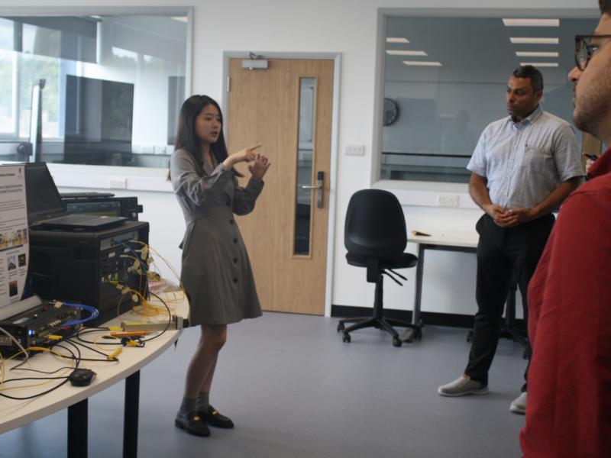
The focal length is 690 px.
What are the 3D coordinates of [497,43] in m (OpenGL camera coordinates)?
(1.50, 1.45, -5.43)

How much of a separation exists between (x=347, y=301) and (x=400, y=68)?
192cm

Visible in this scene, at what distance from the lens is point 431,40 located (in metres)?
5.52

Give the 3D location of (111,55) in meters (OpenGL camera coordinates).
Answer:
(-1.71, 1.53, -6.08)

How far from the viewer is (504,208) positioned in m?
3.42

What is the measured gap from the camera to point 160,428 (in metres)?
3.12

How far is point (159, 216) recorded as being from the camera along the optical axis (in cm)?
588

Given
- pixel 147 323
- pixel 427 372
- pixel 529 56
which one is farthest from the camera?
pixel 529 56

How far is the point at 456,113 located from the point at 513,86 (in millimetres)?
2137

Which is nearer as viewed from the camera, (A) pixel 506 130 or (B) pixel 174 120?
(A) pixel 506 130

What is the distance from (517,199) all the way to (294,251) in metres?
2.55

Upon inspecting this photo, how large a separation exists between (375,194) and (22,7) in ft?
12.1

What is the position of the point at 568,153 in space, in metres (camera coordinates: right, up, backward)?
(1.26, 0.36, -3.34)

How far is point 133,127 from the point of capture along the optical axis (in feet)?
19.9

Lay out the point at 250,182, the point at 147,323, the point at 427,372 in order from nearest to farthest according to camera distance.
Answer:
the point at 147,323 < the point at 250,182 < the point at 427,372

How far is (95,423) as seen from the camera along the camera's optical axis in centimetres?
316

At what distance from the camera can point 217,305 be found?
9.26 ft

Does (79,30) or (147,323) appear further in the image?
(79,30)

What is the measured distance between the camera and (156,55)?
5.98m

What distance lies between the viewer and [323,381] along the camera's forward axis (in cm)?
394

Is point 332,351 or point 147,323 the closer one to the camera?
point 147,323

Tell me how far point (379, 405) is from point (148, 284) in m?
1.58

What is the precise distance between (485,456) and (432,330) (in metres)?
2.33
